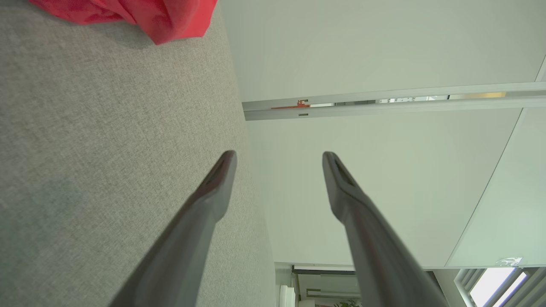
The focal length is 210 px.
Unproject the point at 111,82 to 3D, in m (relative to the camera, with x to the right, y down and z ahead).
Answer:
(-0.106, -0.042, 0.134)

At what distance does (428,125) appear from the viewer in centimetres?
70.0

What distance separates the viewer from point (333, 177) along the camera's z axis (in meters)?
0.089

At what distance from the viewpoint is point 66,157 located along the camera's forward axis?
0.362 feet

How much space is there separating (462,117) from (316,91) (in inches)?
19.30

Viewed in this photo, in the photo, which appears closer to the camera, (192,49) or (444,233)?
(192,49)

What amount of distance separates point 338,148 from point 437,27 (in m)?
0.464

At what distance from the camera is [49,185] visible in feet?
0.337

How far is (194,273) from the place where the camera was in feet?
0.206

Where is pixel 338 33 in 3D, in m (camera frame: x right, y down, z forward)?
(0.197, -0.336, 0.609)

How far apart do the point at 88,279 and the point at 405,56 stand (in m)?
0.793

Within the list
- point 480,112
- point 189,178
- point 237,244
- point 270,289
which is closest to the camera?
point 189,178

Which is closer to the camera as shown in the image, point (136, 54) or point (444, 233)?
point (136, 54)

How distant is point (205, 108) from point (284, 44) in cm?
50.1

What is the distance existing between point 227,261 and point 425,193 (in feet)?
2.874

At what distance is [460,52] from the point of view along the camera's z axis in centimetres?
58.1

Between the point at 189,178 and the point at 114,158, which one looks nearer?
the point at 114,158

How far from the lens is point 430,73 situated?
624 mm

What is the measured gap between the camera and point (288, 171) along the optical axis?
886 millimetres

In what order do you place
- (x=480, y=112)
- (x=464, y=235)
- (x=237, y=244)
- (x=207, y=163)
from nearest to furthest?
1. (x=207, y=163)
2. (x=237, y=244)
3. (x=480, y=112)
4. (x=464, y=235)

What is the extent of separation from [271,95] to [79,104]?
25.53 inches

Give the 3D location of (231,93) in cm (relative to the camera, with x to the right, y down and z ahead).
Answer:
(-6.3, -8.2, 32.1)

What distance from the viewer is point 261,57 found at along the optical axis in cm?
67.5
